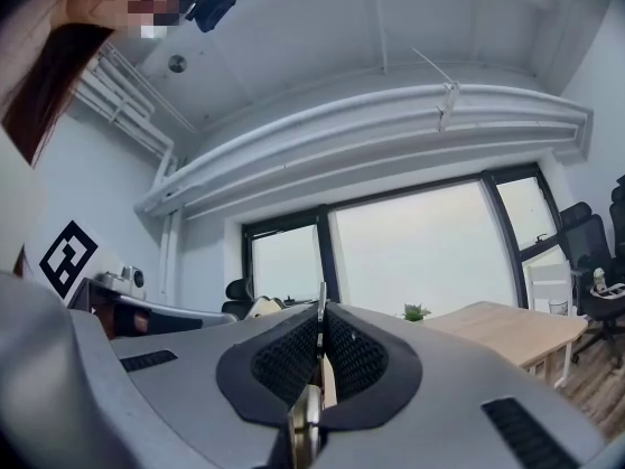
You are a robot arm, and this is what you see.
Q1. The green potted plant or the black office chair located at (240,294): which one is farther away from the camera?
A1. The black office chair

